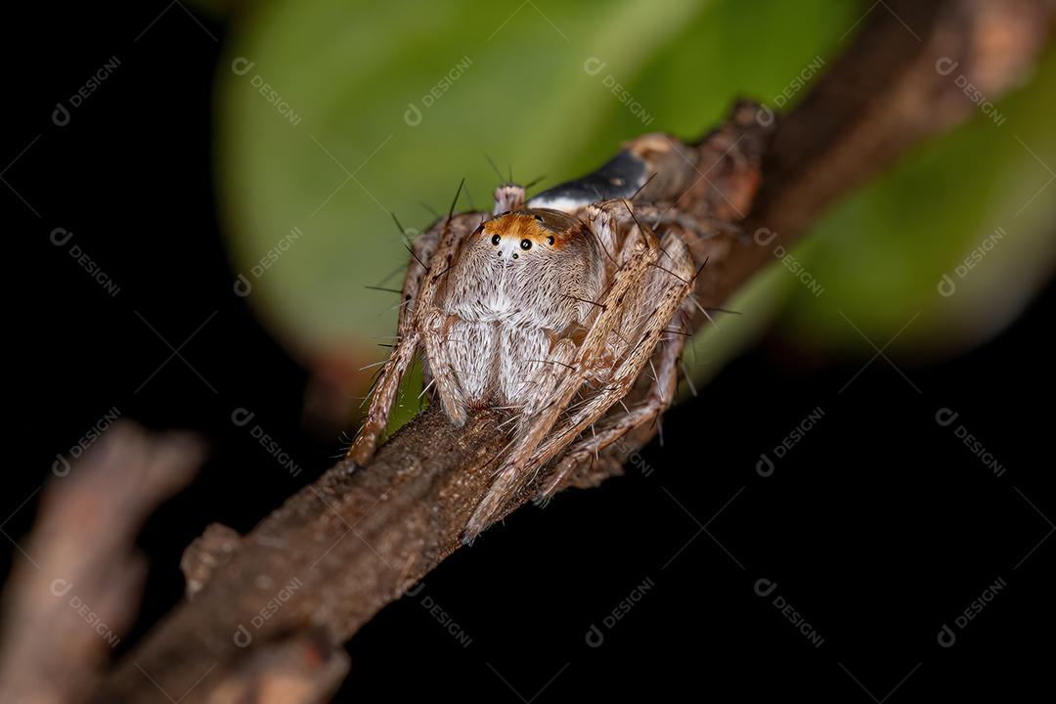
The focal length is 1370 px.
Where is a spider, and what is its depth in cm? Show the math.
Pixel: (545, 319)
Opposite edges: (361, 464), (669, 142)
Size in the image = sqrt((669 - 361)^2 + (464 - 142)^2) = 446 px
True size ≈ 1.1 cm
Depth = focal length * true size / size in the image = 1370 * 1.1 / 446 = 3.4 cm
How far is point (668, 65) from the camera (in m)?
0.051
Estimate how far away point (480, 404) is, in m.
0.035
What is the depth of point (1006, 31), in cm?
4.4
